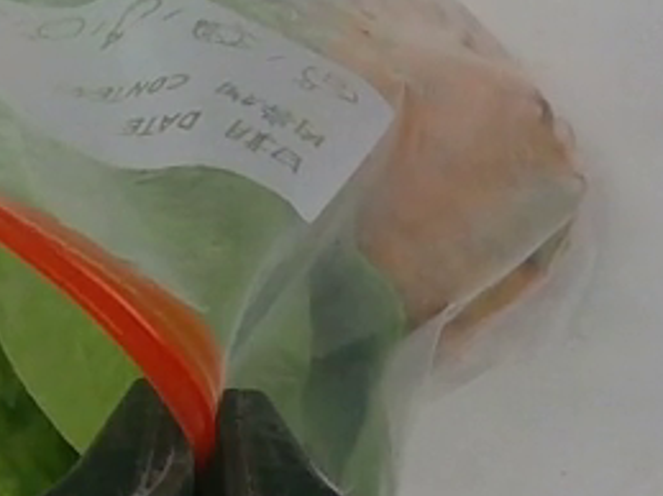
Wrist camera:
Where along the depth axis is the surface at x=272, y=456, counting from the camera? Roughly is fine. approx. 11 cm
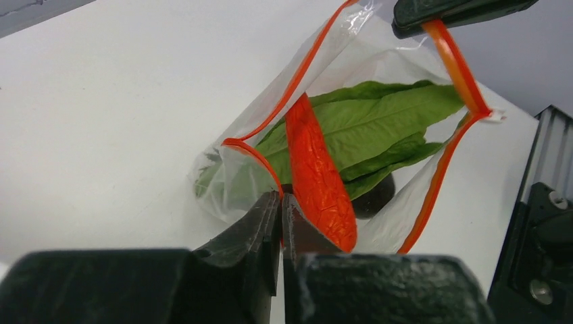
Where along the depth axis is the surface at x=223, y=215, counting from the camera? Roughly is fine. approx. 32 cm
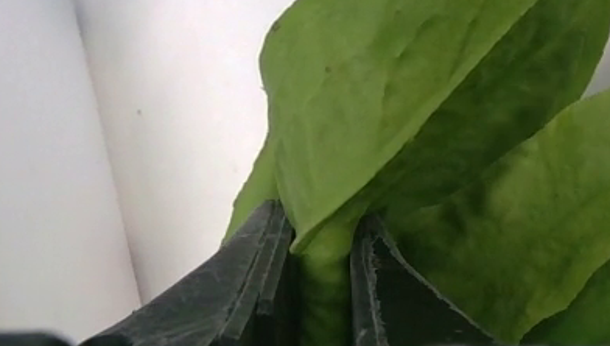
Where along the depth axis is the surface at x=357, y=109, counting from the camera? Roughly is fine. approx. 11 cm
